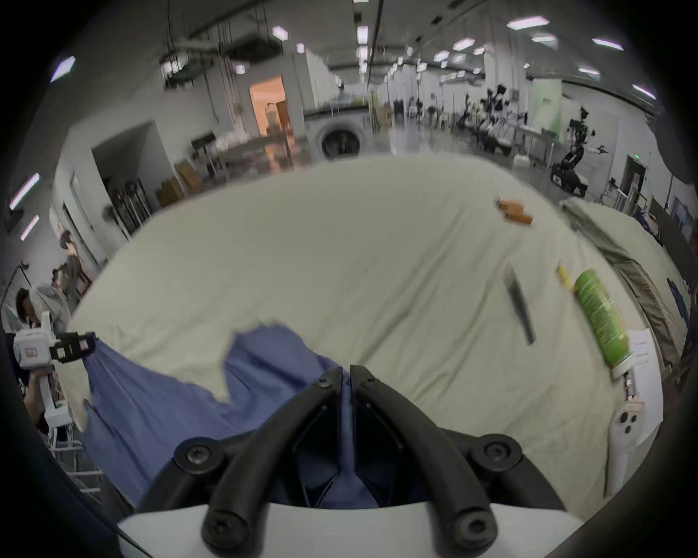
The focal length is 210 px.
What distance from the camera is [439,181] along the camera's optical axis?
0.510m

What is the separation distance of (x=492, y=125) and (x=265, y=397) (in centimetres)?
520.0

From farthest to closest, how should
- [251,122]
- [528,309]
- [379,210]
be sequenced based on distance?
1. [251,122]
2. [379,210]
3. [528,309]

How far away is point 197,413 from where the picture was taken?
125mm

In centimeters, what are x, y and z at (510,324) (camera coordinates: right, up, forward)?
(19.7, -5.5, 19.9)

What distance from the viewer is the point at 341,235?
1.223 ft

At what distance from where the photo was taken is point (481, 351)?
0.188m

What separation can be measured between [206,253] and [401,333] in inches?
18.33

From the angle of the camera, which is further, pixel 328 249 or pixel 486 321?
pixel 328 249

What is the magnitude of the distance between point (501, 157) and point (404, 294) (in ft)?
15.552

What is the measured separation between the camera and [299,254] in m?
0.354

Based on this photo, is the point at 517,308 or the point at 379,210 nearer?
the point at 517,308

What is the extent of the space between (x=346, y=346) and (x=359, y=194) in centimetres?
39.2

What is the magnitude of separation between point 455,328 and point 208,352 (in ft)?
1.073

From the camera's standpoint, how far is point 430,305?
24.2 cm

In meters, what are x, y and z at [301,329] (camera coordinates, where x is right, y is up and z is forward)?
(-0.059, -0.063, 0.248)

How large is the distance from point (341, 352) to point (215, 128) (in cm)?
742.3

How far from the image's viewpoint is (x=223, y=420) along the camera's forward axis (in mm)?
122

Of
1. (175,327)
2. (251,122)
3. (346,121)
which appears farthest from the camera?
(251,122)

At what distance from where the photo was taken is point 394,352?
0.688 ft

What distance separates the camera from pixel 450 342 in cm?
20.4

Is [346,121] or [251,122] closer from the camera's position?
[346,121]

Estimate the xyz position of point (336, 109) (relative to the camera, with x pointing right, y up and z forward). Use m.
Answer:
(-0.106, 1.444, 1.362)
